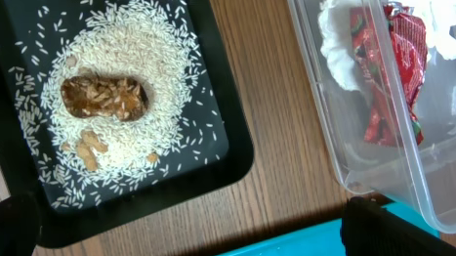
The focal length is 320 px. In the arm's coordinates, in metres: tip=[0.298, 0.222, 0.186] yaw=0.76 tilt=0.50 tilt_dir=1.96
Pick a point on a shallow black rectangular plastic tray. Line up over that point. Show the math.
Shallow black rectangular plastic tray: pixel (70, 225)
Going straight down, the gripper lands at: (148, 137)
Gap right in the image ~ -0.065 m
Gap up in the image ~ -0.074 m
Image right, in the arm's axes = (cos(yaw), sin(yaw)) = (cos(0.76), sin(0.76)) = (0.725, 0.689)
Image up, in the arm's axes = (-sin(yaw), cos(yaw)) = (-0.689, 0.725)
Move = gap right * image right + gap up * image up = -0.065 * (0.725, 0.689) + (-0.074) * (-0.689, 0.725) = (0.004, -0.098) m
Goal = tip + move = (0.298, 0.222) + (0.004, -0.098) = (0.302, 0.124) m
Length of the move = sqrt(0.004**2 + (-0.098)**2) = 0.098 m
Already lined up (within 0.02 m)? 0.098 >= 0.02, so no
